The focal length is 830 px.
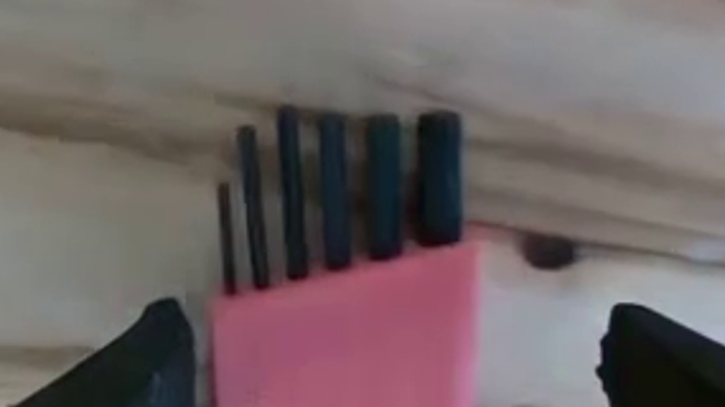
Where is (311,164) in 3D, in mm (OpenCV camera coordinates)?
(-7, -5, 109)

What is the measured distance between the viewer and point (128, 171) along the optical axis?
0.107 metres

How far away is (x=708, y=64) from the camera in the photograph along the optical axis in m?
0.111

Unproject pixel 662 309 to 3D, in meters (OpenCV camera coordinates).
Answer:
(0.044, 0.016, 0.122)

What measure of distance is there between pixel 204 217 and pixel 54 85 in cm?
2.5

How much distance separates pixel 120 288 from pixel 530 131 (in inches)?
2.34

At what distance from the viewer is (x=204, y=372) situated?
0.114 m

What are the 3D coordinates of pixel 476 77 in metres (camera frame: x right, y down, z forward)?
(0.015, -0.016, 0.108)

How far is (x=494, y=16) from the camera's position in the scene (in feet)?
0.348

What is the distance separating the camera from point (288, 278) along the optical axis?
0.111m

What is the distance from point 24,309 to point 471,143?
0.212ft

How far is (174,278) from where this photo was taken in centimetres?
11.2

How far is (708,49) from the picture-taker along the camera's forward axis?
110mm

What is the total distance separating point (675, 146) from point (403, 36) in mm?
41

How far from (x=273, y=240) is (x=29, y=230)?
3.2cm

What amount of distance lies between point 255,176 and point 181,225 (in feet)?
0.040

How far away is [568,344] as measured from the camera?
0.122m

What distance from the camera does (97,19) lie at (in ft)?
0.330

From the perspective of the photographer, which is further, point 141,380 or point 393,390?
point 393,390

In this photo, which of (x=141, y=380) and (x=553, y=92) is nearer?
(x=141, y=380)
